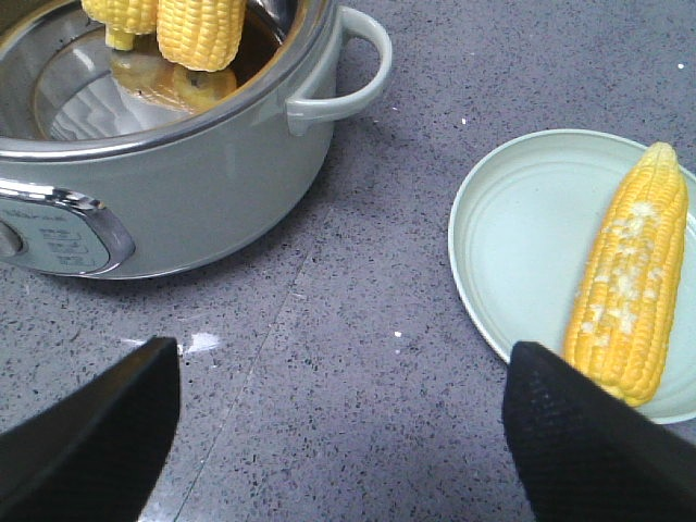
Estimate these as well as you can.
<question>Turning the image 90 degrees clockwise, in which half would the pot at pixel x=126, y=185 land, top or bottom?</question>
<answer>top</answer>
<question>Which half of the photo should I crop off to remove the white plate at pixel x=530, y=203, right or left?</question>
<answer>right</answer>
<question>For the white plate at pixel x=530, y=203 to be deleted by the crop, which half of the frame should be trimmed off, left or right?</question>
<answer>right</answer>
